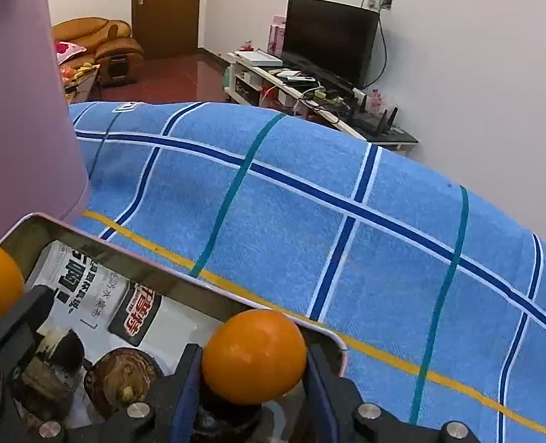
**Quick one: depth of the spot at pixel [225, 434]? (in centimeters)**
Its depth is about 9.6 centimeters.

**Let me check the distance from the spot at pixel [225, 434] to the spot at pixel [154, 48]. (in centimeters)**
Looks like 434.9 centimeters.

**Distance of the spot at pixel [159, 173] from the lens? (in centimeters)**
Estimated at 22.2 centimeters.

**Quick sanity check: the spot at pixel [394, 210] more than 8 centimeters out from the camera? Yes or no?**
Yes

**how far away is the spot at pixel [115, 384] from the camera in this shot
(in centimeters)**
10.5 centimeters or so.

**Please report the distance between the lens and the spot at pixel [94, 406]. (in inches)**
4.1 inches.

